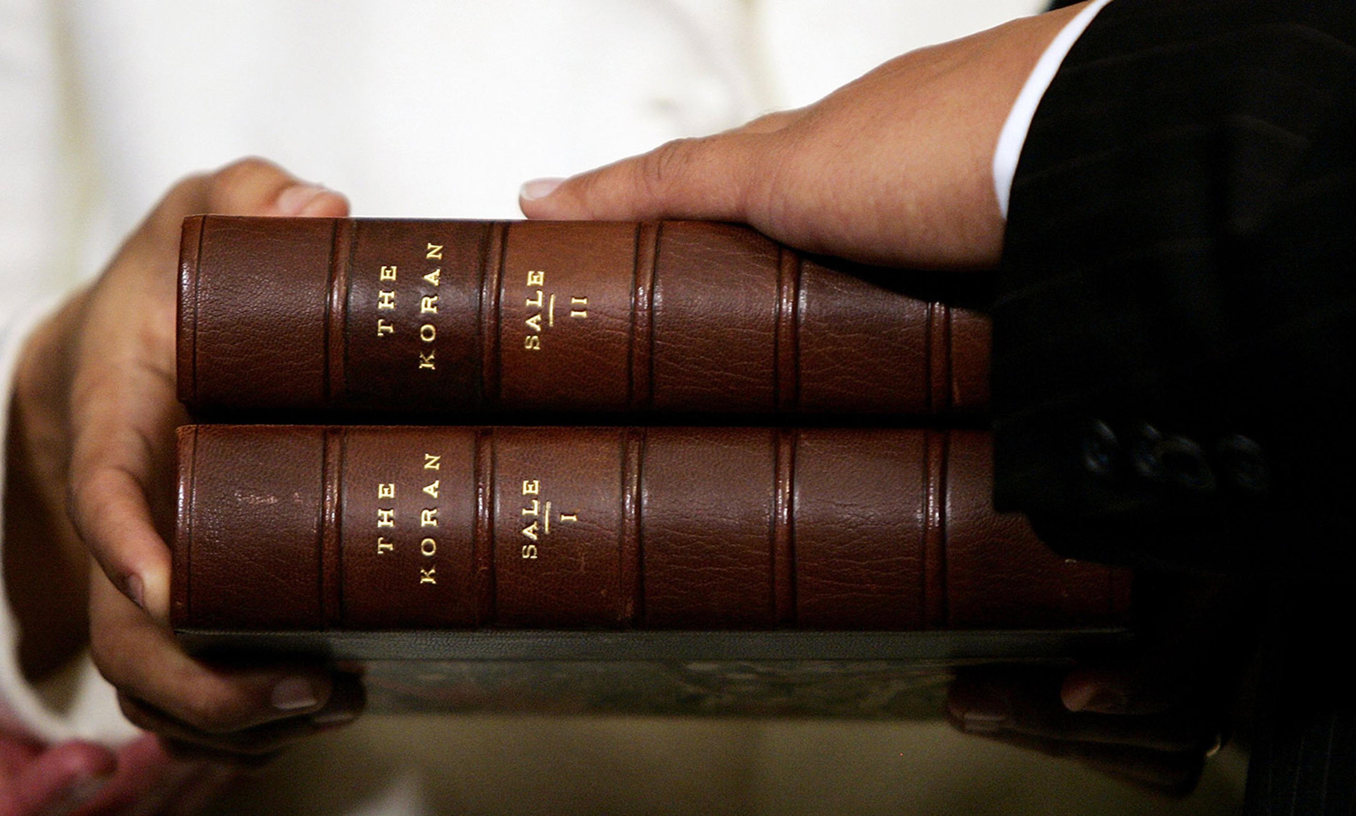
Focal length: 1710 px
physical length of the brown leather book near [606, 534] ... 21 centimeters
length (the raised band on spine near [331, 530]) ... 4 centimeters
